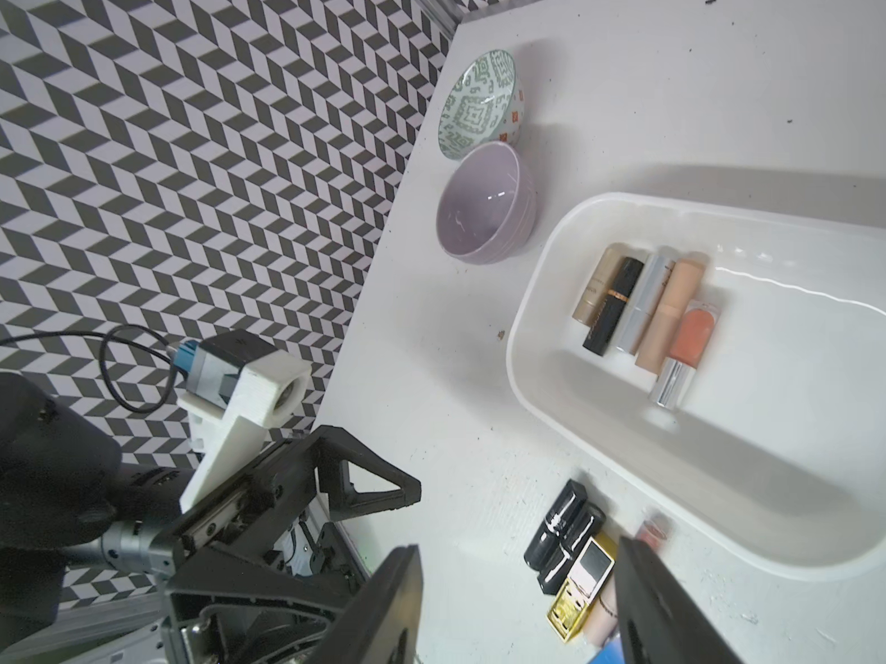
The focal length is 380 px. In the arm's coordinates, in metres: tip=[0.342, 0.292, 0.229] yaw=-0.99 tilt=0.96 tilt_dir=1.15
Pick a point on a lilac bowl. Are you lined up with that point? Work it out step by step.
Lilac bowl: pixel (486, 215)
Spot straight below the gripper: (670, 508)
Offset right in the image ≈ -0.168 m
Offset up in the image ≈ 0.272 m
Image right, in the arm's axes = (cos(yaw), sin(yaw)) = (cos(-0.99), sin(-0.99)) = (0.549, -0.836)
Image up, in the arm's axes = (-sin(yaw), cos(yaw)) = (0.836, 0.549)
Move = offset right × image right + offset up × image up = -0.168 × (0.549, -0.836) + 0.272 × (0.836, 0.549) = (0.135, 0.290) m
Target = tip + move = (0.342, 0.292) + (0.135, 0.290) = (0.477, 0.582) m
Length of the move = √(0.135² + 0.290²) = 0.320 m
Lined up (within 0.02 m)? 0.320 ≥ 0.02, so no
